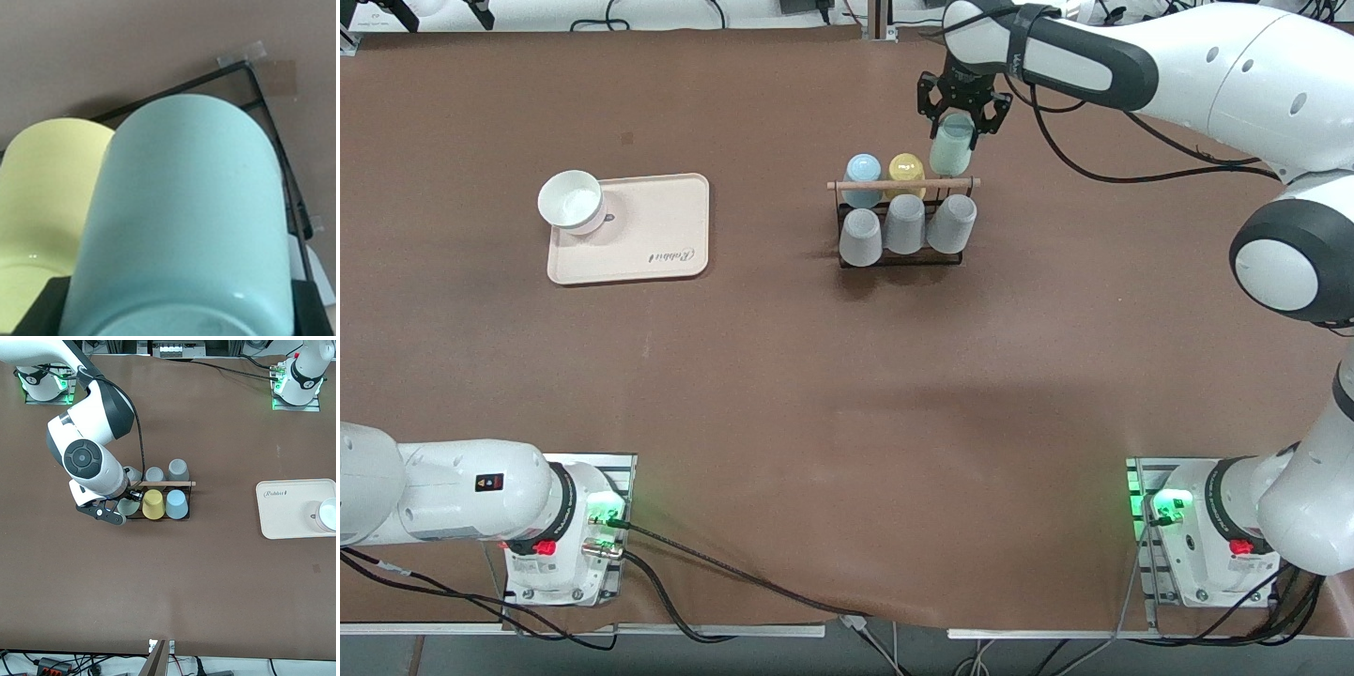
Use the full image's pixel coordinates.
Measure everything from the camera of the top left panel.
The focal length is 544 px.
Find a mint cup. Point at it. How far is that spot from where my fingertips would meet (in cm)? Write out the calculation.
Where the fingertips would meet: pixel (186, 305), depth ≈ 16.4 cm
Mint cup: pixel (178, 233), depth ≈ 13.7 cm
Forward = object depth − fingertip depth = 13.7 − 16.4 = -2.7 cm
Right of the fingertips ≈ 0.0 cm
Down from the fingertips ≈ -2.8 cm
Straight-line distance = √(forward² + right² + down²) = √((-2.7)² + 0.0² + (-2.8)²) = 3.9 cm
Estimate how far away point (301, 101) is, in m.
0.35
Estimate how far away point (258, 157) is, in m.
0.18
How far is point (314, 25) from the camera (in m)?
0.34
